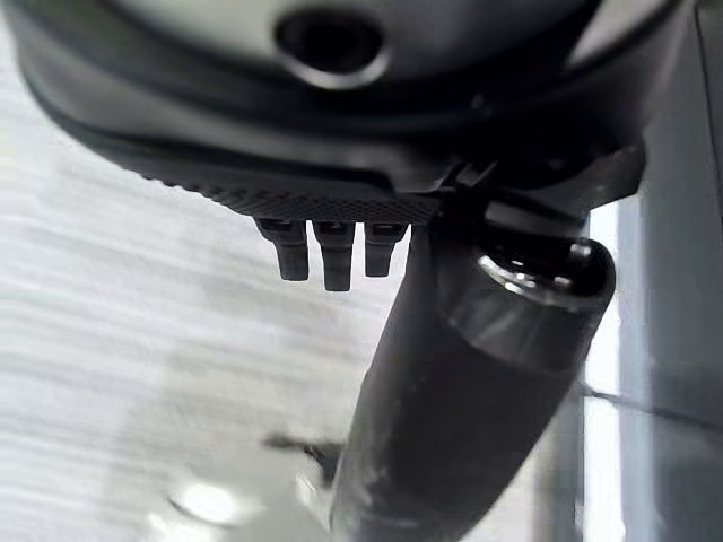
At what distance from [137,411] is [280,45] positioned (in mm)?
628

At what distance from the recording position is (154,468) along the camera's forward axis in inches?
20.02

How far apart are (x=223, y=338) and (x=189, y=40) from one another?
0.582 meters

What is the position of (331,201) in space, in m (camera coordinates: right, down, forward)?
(-0.010, -0.017, 0.072)

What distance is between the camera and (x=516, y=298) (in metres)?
0.062

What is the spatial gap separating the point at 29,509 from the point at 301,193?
70.0 centimetres

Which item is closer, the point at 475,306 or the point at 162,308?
the point at 475,306

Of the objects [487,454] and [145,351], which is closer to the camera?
[487,454]

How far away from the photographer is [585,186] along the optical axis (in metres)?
0.065

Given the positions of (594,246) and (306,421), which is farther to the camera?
(306,421)

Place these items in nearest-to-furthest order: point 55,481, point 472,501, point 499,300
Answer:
point 499,300 < point 472,501 < point 55,481

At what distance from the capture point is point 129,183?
1.940 feet

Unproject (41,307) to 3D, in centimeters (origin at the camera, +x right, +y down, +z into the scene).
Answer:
(-51.2, 3.5, 51.8)

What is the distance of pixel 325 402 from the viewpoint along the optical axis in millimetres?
577

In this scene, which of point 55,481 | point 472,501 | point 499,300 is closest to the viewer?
point 499,300

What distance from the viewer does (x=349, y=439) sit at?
105mm

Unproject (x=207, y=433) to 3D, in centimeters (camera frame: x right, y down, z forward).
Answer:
(-26.4, 22.9, 53.2)

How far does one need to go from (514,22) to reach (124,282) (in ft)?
2.174

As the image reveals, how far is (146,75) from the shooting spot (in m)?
0.048

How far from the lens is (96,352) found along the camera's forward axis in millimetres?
522

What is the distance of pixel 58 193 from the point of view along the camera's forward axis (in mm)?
562

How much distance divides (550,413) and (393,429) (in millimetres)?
36

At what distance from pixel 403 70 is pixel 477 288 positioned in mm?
38
